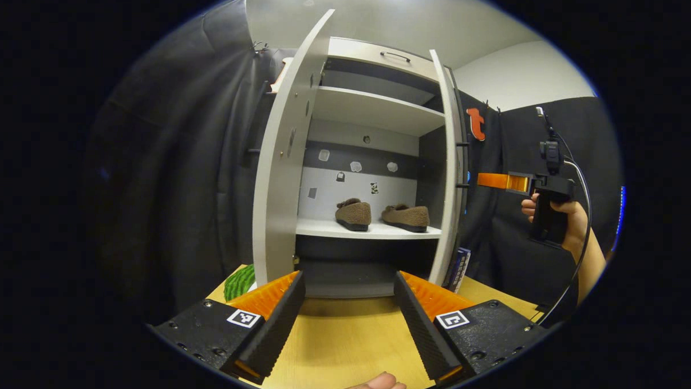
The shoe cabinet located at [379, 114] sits 0.577 meters from the camera.
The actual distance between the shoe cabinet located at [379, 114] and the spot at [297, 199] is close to 0.437 meters.
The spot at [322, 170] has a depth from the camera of 0.688 meters.
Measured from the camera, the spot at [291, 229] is 0.354 meters away.
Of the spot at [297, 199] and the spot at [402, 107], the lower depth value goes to the spot at [297, 199].
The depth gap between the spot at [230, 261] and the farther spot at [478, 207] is 0.169 meters.
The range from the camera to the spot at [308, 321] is 0.390 meters.
